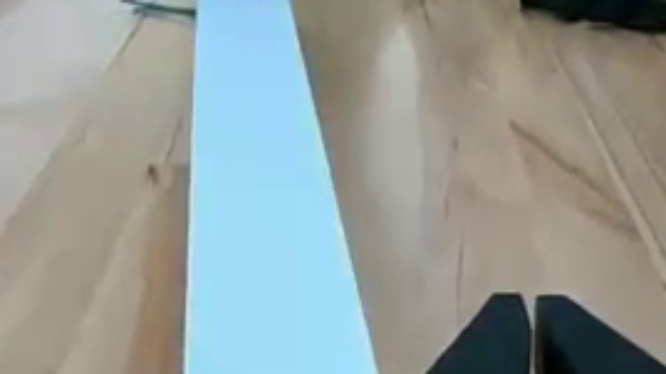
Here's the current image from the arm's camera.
Q: nearer the camera? the point at <575, 164> or the point at <58, 6>
A: The point at <575, 164>.
Q: depth from camera for the point at <115, 120>
Give it in m.
A: 0.418 m.
Q: How far away does the point at <518, 107> sit from the point where this was shot in m?
A: 0.441 m.
Q: Can you tell me whether the point at <149, 256> or the point at <18, 33> is closer to the camera?
A: The point at <149, 256>.
Q: Estimate the distance that separates the point at <58, 6> and the point at <149, 256>. Give it in m.
A: 0.271 m.
Q: How far from the camera would you say the point at <518, 226> is in m?
A: 0.349 m.
Q: Measure the straight-line distance from the point at <518, 226> to the point at <518, 107>. Give it in m.
A: 0.113 m.
